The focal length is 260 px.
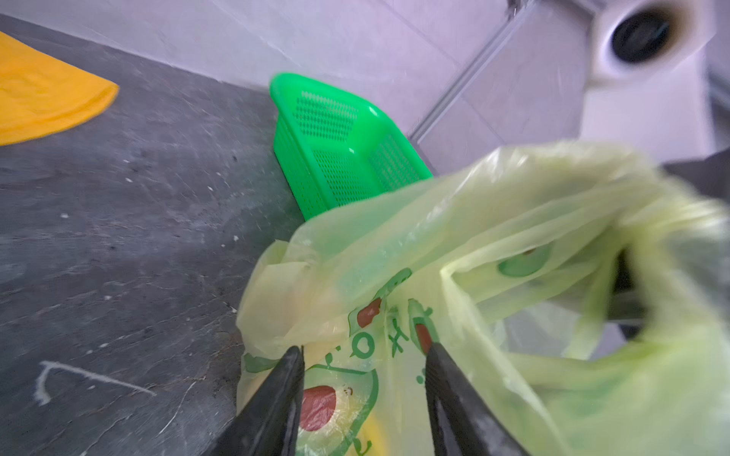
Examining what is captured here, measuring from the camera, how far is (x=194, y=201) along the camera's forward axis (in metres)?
0.290

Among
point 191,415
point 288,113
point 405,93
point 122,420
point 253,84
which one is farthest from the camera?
point 405,93

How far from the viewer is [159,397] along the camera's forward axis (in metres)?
0.190

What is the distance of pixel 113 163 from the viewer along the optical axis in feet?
0.861

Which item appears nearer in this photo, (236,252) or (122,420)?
(122,420)

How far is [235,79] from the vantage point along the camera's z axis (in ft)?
1.527

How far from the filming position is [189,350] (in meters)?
0.216

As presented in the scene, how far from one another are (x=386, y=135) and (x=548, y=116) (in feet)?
1.447

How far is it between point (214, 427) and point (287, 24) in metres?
0.526

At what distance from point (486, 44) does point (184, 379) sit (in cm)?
89.9

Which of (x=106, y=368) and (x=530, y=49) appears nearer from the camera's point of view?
(x=106, y=368)

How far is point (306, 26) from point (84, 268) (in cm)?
45.6

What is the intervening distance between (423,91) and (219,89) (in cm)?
53.9

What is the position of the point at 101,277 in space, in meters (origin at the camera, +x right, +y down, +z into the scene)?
(-0.216, 0.045, 0.209)

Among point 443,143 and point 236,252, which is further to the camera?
point 443,143

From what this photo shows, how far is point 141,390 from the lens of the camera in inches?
7.36

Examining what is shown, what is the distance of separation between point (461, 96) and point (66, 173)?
0.858 metres

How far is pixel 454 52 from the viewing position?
67.8 cm

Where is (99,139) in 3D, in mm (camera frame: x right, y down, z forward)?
(-278, -78, 267)

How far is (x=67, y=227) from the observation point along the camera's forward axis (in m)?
0.214

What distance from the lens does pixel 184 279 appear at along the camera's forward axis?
0.796 feet

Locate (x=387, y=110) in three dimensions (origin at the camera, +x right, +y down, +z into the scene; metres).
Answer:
(0.066, -0.290, 0.727)

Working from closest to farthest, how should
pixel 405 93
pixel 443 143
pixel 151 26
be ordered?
pixel 151 26, pixel 405 93, pixel 443 143
